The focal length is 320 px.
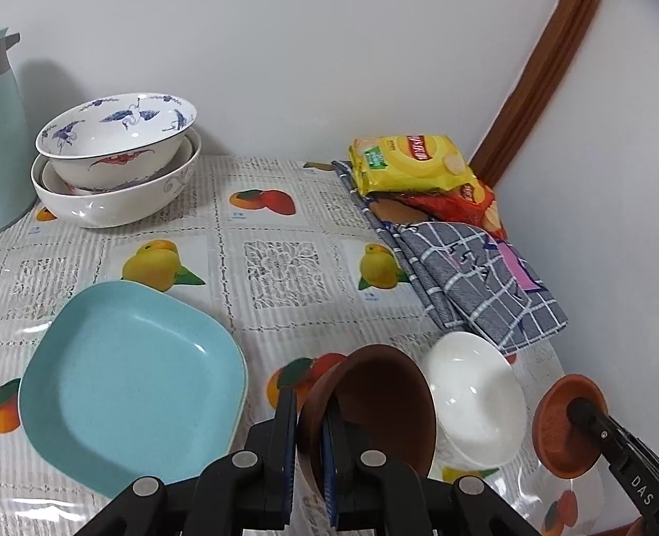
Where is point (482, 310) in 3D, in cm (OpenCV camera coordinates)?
(16.0, 3.9, 30.4)

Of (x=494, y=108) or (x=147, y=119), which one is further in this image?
(x=494, y=108)

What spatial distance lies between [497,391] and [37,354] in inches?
14.70

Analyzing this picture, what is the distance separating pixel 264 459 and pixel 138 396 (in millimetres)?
157

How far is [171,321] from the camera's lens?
208 mm

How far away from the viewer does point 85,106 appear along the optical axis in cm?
26.7

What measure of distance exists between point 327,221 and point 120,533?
0.383 meters

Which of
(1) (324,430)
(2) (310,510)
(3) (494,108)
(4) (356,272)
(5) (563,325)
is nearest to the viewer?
(1) (324,430)

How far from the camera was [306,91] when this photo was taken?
0.427 metres

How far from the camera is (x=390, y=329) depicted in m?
0.314

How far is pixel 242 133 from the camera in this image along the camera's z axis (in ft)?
1.437

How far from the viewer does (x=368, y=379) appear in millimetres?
130

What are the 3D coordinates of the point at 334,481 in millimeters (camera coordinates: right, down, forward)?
(2, 50, 64)

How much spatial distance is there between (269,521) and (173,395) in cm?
16.4

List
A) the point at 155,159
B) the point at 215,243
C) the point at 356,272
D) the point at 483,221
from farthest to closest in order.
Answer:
1. the point at 483,221
2. the point at 356,272
3. the point at 215,243
4. the point at 155,159

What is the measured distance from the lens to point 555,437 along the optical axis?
153 mm

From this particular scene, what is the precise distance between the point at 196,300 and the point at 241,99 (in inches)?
11.96

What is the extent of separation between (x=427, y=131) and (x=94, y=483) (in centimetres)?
67.1

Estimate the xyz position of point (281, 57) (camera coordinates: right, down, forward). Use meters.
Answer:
(-0.058, -0.297, 0.374)

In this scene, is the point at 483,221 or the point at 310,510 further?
the point at 483,221

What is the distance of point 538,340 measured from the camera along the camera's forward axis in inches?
15.73

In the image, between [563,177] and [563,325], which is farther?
[563,177]

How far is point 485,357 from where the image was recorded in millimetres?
267
